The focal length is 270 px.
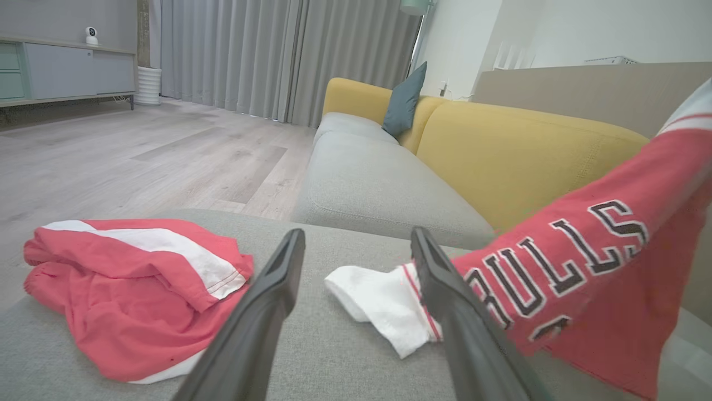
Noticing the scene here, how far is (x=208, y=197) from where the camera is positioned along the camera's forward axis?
4.094 feet

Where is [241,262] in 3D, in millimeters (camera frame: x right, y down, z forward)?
(-128, 55, 303)

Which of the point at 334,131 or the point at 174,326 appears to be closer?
the point at 174,326

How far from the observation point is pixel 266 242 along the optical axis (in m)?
0.401

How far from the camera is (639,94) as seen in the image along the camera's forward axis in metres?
0.767

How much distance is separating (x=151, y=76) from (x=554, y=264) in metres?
3.527

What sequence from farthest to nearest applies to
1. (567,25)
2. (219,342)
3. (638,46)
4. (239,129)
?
1. (239,129)
2. (567,25)
3. (638,46)
4. (219,342)

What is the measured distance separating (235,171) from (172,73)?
264.8 cm

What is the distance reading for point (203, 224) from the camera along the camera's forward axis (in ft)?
1.384

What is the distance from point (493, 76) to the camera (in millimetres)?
1580

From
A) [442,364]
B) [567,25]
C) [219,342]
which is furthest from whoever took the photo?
[567,25]

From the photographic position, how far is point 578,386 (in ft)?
0.889

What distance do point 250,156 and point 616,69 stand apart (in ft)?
6.447

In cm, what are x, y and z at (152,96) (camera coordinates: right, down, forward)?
(-208.0, -118.5, 269.5)

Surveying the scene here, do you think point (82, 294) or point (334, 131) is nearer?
point (82, 294)

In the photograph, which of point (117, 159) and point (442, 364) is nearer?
point (442, 364)

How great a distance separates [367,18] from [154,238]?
147.26 inches

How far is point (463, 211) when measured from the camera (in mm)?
795

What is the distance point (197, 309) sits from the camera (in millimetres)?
240

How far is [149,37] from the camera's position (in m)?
2.570

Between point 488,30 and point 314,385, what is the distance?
6.945ft

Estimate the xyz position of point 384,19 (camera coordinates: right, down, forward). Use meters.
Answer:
(0.342, -2.314, 3.205)

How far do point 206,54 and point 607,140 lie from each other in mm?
3915
